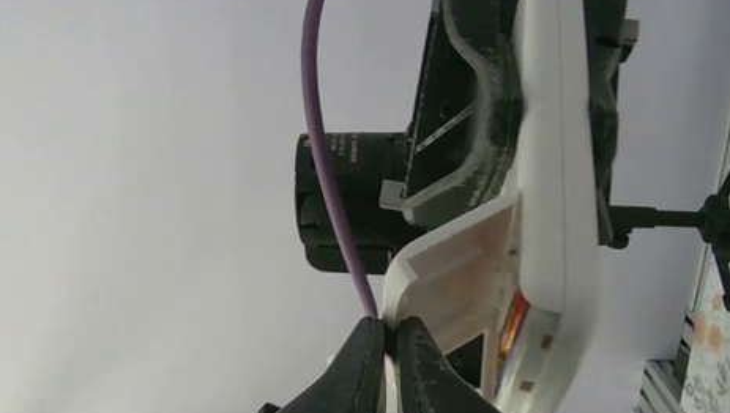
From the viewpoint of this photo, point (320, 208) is 329 mm away.
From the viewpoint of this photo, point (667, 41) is 745 mm away.
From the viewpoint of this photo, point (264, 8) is 760 mm away.
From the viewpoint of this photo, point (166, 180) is 823 mm away.
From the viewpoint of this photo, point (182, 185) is 824 mm away.
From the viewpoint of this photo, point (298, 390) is 897 mm away.
